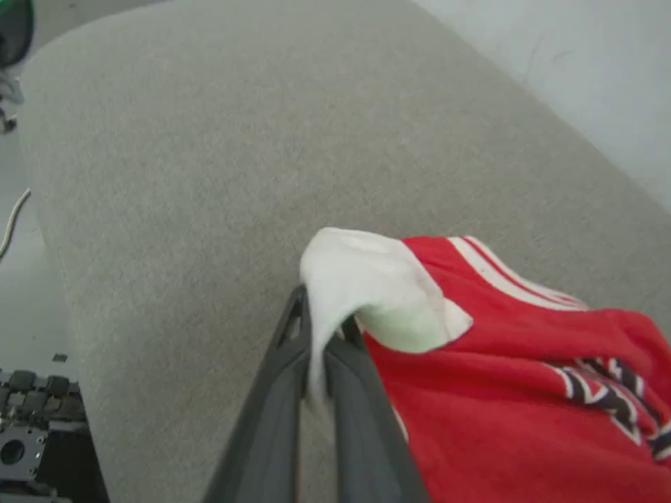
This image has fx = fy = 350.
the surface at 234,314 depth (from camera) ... 19.4 centimetres
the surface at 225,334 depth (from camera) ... 18.9 centimetres
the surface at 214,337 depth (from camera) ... 18.8 centimetres
